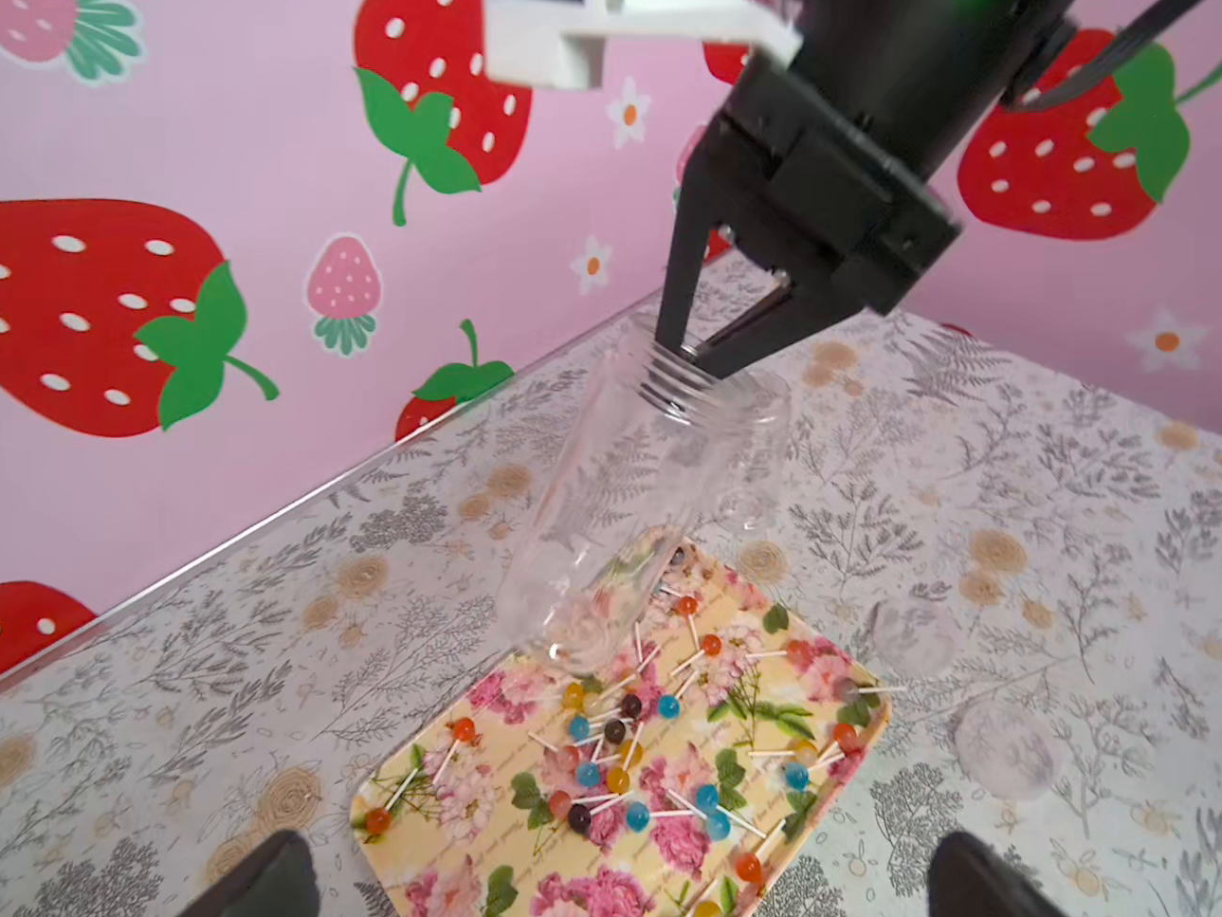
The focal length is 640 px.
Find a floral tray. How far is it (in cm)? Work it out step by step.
Position in the image: (488, 870)
Endpoints: (464, 694), (750, 914)
Apparent span = √((750 − 464)² + (914 − 694)²) = 361 px
Physical span ≈ 21.5 cm
Distance = focal length × physical span / apparent span = 640 × 21.5 / 361 = 38.1 cm
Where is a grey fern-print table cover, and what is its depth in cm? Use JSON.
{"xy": [1214, 613], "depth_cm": 43.8}
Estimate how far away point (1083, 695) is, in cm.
40.8
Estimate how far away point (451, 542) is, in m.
0.54
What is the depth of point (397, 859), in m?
0.38
